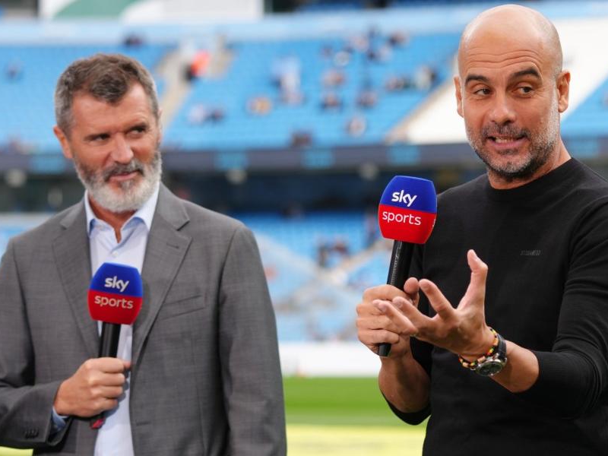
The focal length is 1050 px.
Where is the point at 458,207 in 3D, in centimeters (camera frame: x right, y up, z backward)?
(46, 6, -312)

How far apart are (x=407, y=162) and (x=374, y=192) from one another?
278 centimetres

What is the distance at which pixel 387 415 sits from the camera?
47.0 feet

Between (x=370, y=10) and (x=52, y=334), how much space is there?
108 feet

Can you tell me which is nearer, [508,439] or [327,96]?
[508,439]

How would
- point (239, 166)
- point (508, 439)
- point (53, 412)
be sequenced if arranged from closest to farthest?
point (508, 439), point (53, 412), point (239, 166)

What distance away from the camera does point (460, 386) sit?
9.68 ft

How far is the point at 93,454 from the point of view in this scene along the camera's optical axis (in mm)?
3505

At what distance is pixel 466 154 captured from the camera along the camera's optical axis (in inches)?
1117

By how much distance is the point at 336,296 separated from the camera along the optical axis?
2685 centimetres

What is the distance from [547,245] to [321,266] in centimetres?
2564

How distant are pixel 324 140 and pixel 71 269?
2700 centimetres

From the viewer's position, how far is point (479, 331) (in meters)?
2.47

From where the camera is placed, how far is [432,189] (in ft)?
9.62

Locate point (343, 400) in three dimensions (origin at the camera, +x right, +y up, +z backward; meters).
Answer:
(0.62, -2.66, -16.28)

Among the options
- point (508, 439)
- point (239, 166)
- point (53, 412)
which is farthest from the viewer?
point (239, 166)

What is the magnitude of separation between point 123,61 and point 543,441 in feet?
6.43

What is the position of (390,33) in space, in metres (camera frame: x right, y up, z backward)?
(2.74, 6.16, -33.39)

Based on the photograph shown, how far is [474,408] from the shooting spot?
2.90 m

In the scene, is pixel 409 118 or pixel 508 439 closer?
pixel 508 439

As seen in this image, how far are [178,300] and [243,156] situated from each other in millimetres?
25794

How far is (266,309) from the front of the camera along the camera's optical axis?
12.1ft

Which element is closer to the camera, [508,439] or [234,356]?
[508,439]
